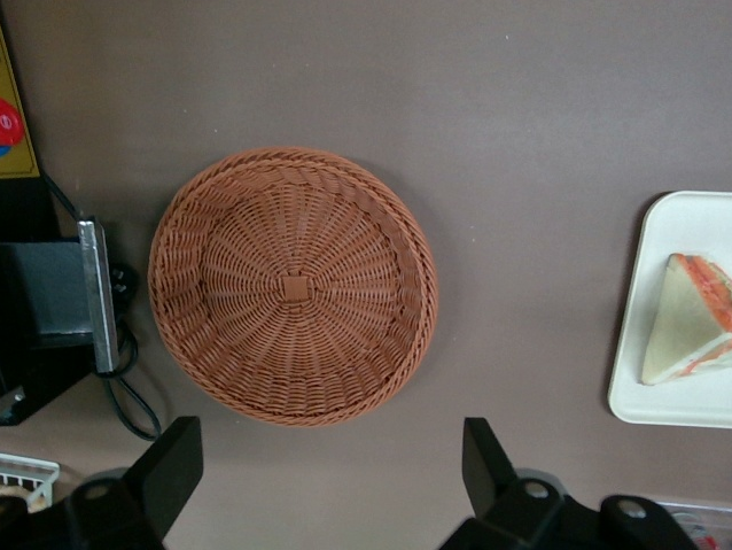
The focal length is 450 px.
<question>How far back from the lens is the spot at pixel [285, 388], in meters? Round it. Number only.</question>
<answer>0.51</answer>
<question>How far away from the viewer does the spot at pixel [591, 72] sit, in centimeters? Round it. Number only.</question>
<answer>43</answer>
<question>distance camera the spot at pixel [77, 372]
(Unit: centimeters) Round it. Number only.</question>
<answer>50</answer>
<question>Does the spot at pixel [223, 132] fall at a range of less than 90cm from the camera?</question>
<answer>Yes</answer>
